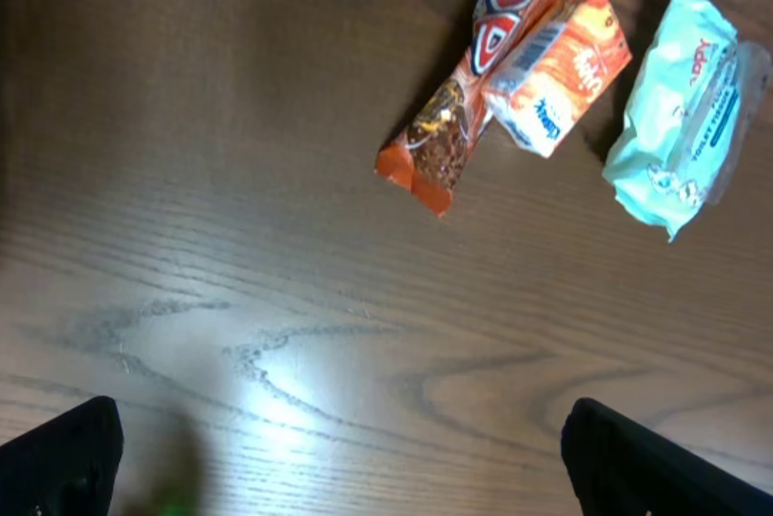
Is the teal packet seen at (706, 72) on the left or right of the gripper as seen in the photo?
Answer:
Right for the teal packet seen at (706, 72).
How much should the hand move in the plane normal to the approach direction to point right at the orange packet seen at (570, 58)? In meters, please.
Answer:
You'd move 0.116 m right and 0.061 m up.
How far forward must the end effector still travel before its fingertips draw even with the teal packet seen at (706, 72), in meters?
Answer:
0.200 m forward.
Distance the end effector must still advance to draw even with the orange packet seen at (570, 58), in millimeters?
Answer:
About 182 mm.
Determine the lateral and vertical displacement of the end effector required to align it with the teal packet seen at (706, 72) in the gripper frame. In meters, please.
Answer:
It's 0.201 m right and 0.053 m up.
